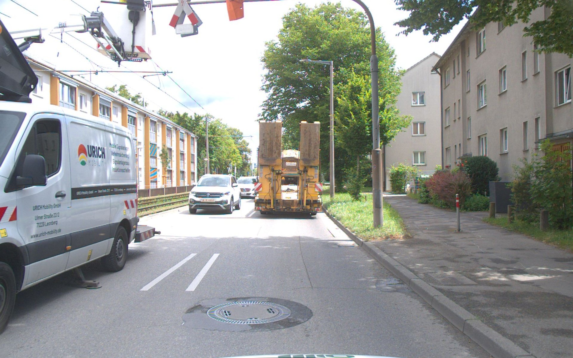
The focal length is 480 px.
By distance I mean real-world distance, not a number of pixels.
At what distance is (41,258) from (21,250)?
0.41 m

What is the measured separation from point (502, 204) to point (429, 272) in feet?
36.7

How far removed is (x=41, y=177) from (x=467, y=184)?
19.4 metres

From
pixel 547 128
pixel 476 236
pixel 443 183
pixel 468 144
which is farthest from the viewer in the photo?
pixel 468 144

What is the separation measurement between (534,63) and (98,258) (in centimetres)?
1701

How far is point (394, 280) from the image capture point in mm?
7326

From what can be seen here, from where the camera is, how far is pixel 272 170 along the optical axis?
1763cm

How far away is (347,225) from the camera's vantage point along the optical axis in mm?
14205

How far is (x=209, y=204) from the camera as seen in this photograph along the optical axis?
19292 millimetres

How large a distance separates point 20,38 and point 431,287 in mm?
6116

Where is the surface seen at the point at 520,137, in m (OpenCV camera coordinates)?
(9.26, -1.49, 19.50)

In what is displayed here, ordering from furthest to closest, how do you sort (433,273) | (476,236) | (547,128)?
(547,128) → (476,236) → (433,273)

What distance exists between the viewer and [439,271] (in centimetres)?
743

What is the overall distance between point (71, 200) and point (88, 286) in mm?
1330

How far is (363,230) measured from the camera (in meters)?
12.3

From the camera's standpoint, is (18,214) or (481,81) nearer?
(18,214)

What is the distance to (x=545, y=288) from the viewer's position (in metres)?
6.14

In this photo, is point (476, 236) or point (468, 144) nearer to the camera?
point (476, 236)

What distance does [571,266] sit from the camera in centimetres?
736

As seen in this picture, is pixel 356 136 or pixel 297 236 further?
pixel 356 136

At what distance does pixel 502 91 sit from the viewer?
21904 mm

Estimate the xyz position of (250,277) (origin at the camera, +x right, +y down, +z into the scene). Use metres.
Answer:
(-0.62, 1.47, 7.34)

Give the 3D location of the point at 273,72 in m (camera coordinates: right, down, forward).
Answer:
(-1.47, -8.05, 39.48)
